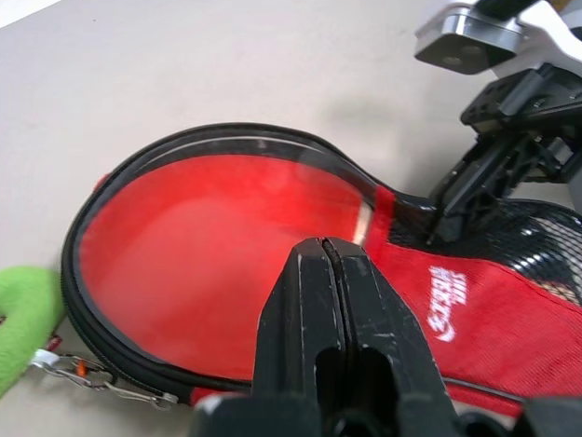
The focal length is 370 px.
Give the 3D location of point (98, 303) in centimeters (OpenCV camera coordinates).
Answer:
(-8.4, 3.7, 15.8)

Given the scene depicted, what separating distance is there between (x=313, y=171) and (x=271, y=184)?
0.03 metres

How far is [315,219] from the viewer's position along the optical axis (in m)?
0.20

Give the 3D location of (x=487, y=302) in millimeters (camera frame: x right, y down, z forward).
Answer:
(86, 37, 159)

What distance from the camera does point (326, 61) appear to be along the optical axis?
1.192 feet

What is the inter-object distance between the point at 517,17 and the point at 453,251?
113 millimetres

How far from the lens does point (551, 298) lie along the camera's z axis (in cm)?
16.0

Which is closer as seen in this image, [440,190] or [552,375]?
[552,375]

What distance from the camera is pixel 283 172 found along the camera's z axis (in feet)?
0.73

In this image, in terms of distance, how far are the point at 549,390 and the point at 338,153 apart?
0.15 m

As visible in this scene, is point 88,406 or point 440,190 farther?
point 440,190

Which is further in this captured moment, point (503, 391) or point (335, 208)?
point (335, 208)

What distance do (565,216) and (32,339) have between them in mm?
263

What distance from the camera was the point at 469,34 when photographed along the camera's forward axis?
0.17 metres

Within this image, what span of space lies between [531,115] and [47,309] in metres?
0.24

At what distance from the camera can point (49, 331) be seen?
168mm

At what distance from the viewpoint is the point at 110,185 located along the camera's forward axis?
0.20 m

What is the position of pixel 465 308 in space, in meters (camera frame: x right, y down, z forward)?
(0.076, 0.039, 0.159)

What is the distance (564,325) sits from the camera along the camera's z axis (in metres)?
0.15

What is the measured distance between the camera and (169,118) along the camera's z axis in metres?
0.29
